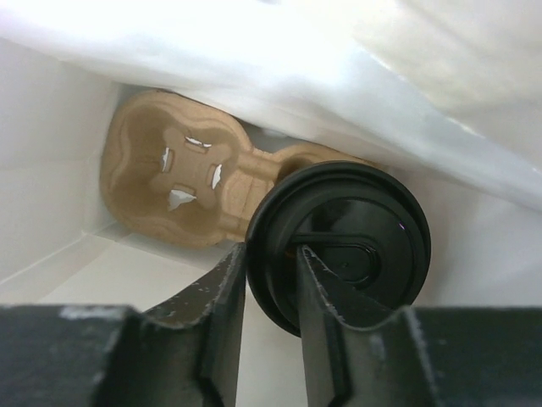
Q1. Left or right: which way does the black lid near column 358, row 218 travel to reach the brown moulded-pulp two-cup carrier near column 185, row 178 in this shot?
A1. Left.

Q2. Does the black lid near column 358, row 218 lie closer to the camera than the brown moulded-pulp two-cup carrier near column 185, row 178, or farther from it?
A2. Closer.

